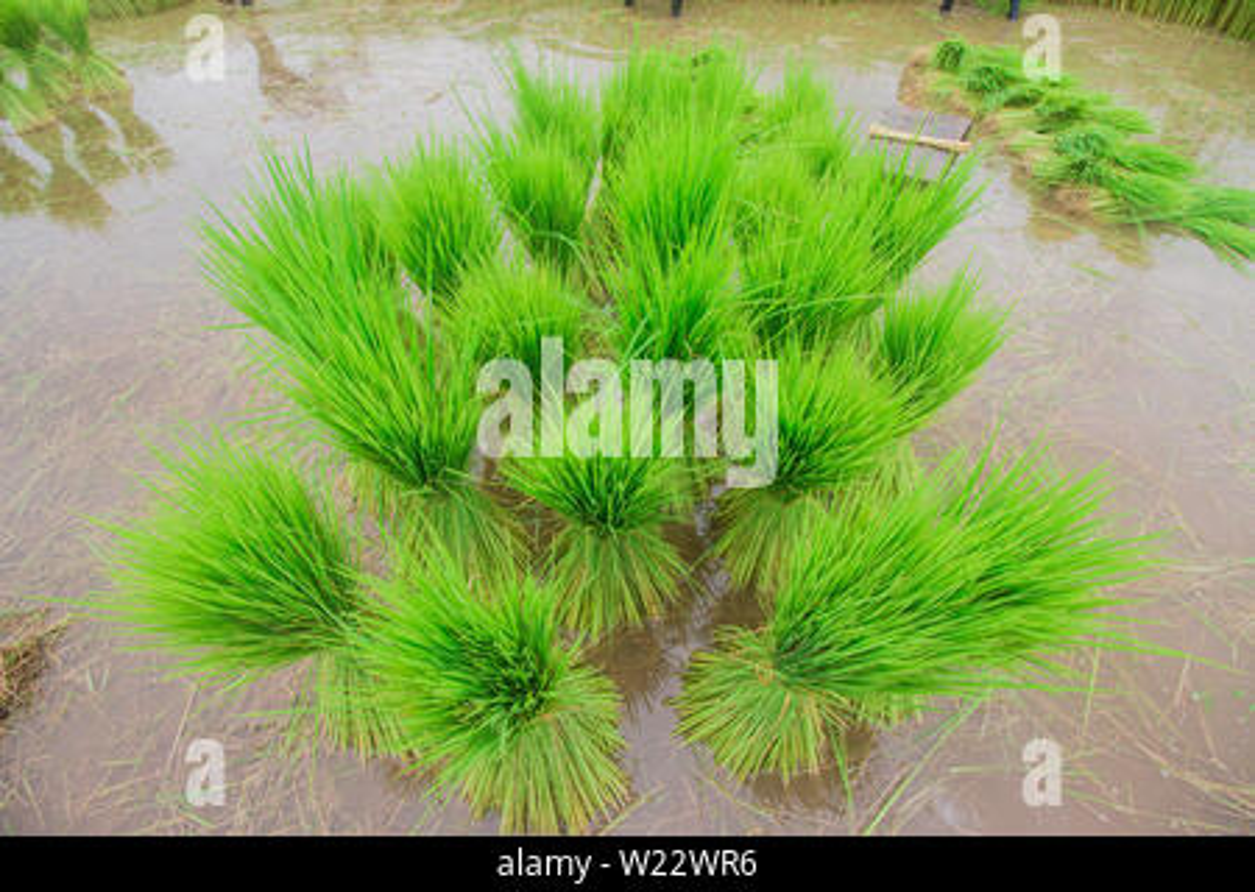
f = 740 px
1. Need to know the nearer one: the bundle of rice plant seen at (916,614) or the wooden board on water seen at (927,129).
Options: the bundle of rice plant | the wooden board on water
the bundle of rice plant
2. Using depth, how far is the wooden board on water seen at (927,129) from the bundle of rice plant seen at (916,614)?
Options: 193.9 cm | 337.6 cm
193.9 cm
